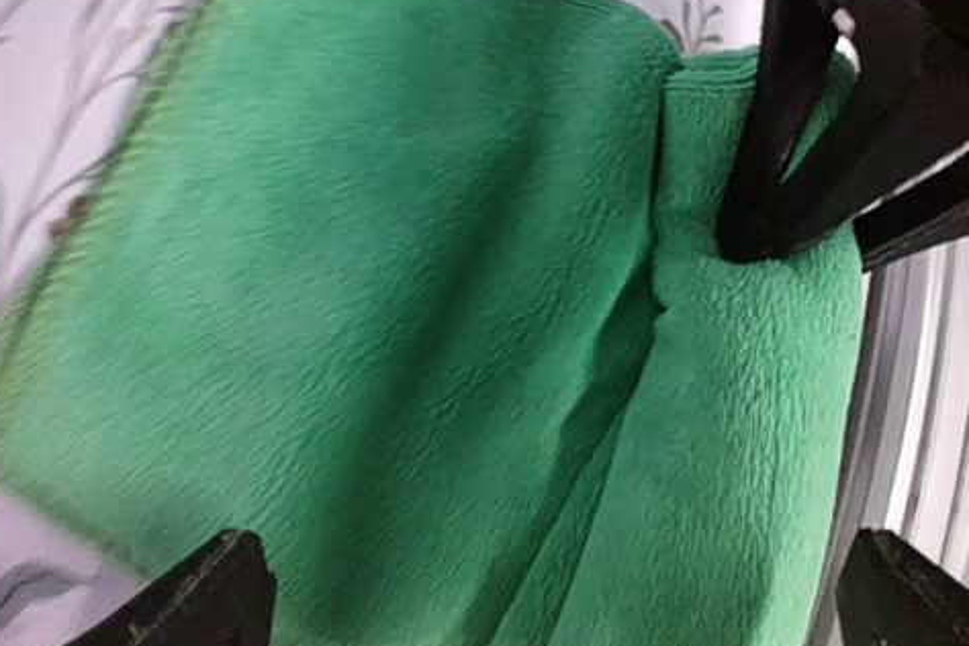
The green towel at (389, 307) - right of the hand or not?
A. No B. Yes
A
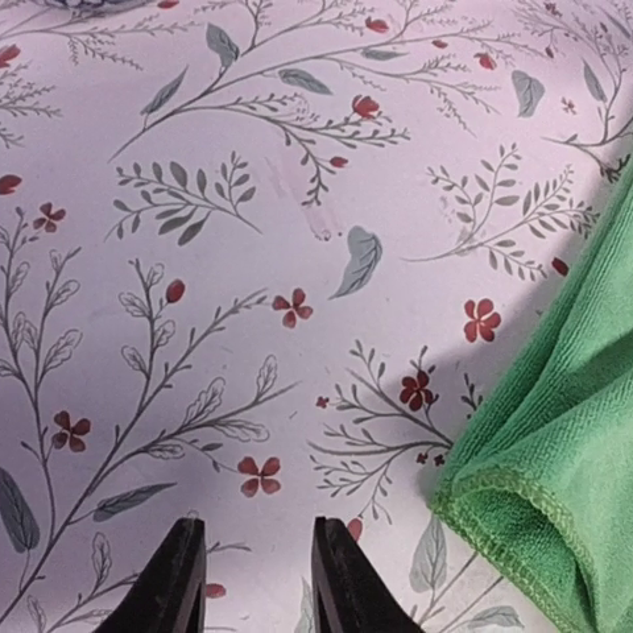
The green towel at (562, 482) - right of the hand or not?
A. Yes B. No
A
